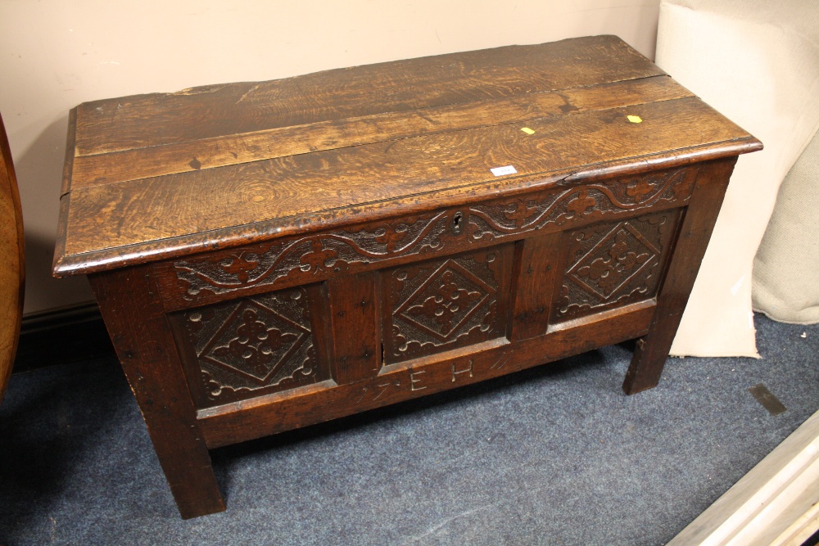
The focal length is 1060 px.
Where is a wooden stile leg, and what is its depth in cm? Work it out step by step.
Location: (158, 386)
Opposite edges: (116, 271), (205, 514)
Size in pixels = sqrt((205 - 116)**2 + (514 - 271)**2) = 259 px
Real size ~ 42.5 cm
Distance = focal length * real size / size in pixels = 1060 * 42.5 / 259 = 173.9 cm
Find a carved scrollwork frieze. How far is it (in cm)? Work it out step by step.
Location: (580, 204)
Opposite edges: (470, 225), (693, 181)
Size in pixels = sqrt((693 - 470)**2 + (225 - 181)**2) = 227 px
Real size ~ 38.3 cm
Distance = focal length * real size / size in pixels = 1060 * 38.3 / 227 = 178.8 cm
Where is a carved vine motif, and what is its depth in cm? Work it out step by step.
Location: (314, 254)
Opposite edges: (181, 279), (444, 227)
Size in pixels = sqrt((444 - 181)**2 + (279 - 227)**2) = 268 px
Real size ~ 42.5 cm
Distance = focal length * real size / size in pixels = 1060 * 42.5 / 268 = 168.1 cm
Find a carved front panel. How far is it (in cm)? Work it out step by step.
Location: (250, 347)
Opposite edges: (183, 358), (312, 336)
Size in pixels = sqrt((312 - 183)**2 + (358 - 336)**2) = 131 px
Real size ~ 22.1 cm
Distance = focal length * real size / size in pixels = 1060 * 22.1 / 131 = 178.8 cm
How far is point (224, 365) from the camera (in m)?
1.79
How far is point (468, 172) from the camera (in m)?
1.72
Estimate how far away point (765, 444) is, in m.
2.10
